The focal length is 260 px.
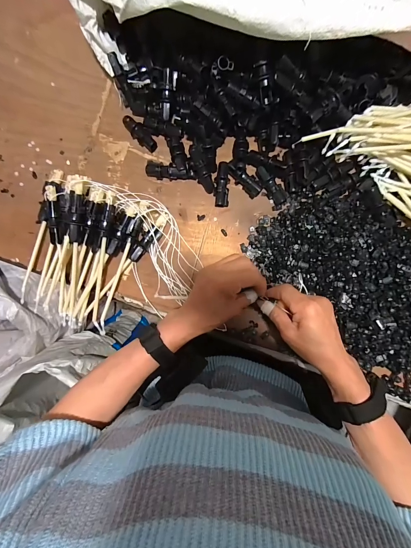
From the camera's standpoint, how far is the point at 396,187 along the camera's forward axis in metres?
0.389

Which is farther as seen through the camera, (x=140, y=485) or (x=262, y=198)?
(x=262, y=198)

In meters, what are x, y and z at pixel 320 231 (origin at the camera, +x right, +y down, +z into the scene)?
(0.170, -0.061, 0.395)

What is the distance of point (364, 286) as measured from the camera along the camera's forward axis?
0.380 metres

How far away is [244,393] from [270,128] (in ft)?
1.240

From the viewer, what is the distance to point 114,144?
458 millimetres

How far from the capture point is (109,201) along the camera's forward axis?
0.390m

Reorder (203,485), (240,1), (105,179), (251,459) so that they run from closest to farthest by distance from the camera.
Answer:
(203,485) → (251,459) → (240,1) → (105,179)

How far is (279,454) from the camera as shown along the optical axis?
21.1 cm

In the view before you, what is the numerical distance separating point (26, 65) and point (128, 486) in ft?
2.109

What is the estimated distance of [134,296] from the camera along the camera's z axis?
0.434 metres

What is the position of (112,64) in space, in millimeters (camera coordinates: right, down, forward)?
(-141, -317, 415)

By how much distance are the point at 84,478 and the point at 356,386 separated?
11.10 inches

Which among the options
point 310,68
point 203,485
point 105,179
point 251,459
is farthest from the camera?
point 105,179

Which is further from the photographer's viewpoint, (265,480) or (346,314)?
(346,314)

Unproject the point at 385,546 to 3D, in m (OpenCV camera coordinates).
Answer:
(0.121, 0.183, 0.171)

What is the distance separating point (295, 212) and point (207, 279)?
0.195 meters

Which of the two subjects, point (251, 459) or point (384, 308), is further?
point (384, 308)

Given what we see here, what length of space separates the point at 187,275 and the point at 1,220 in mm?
343

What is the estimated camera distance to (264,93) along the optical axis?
376 mm

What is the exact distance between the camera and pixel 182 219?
44.0 cm

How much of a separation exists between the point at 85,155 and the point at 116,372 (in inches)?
14.39

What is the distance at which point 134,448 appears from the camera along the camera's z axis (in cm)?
21.4
